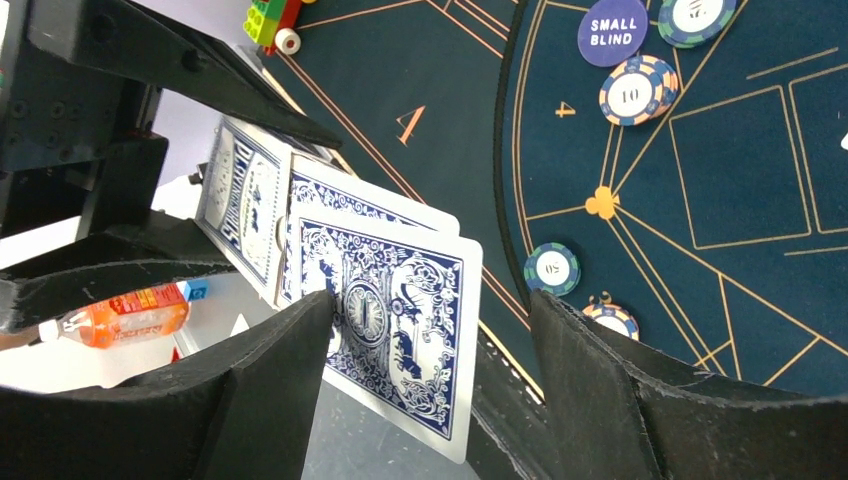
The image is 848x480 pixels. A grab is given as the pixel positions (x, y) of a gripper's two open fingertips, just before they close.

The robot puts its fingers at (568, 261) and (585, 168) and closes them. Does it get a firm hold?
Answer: No

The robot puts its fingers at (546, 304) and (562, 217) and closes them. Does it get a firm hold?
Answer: Yes

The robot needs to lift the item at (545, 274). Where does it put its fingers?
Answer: [[552, 295], [558, 228]]

